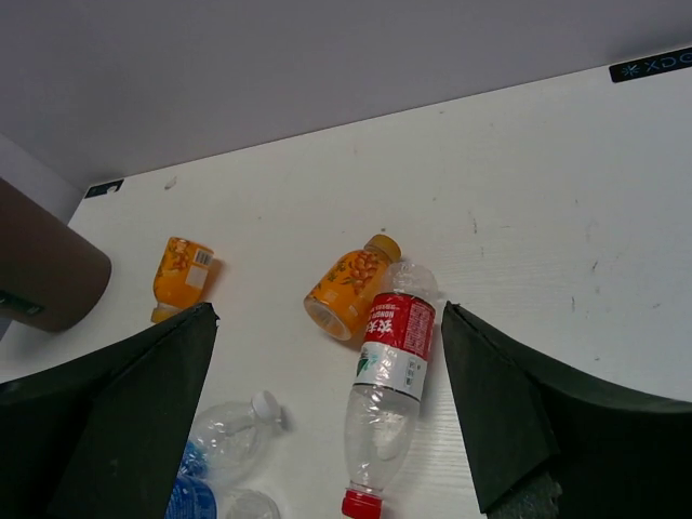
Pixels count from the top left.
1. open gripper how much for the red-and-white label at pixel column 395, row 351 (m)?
0.060 m
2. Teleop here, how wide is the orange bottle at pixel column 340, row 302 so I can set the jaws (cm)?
5.3 cm
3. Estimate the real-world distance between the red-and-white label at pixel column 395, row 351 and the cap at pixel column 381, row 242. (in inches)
5.5 in
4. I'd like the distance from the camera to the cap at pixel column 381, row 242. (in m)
0.472 m
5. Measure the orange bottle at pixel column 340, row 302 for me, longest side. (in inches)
4.9 in
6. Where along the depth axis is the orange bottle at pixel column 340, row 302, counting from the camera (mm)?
416 mm
